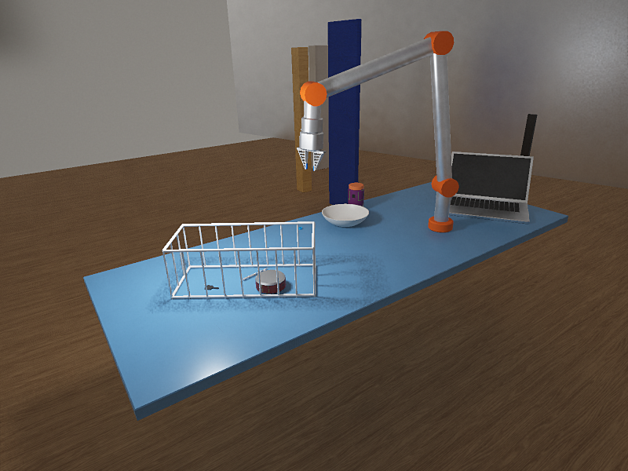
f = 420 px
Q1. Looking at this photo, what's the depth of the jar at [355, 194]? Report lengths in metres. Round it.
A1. 1.7 m

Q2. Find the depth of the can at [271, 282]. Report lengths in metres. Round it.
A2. 1.1 m

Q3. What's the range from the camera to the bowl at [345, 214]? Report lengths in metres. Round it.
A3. 1.7 m

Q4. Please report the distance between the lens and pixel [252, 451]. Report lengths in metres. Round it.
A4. 1.4 m

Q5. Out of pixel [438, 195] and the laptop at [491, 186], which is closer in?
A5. pixel [438, 195]

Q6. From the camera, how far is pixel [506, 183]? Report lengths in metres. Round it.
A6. 1.8 m

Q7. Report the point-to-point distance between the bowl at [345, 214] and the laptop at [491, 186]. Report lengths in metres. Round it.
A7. 0.7 m

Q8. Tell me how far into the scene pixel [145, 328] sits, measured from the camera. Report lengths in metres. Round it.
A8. 1.0 m

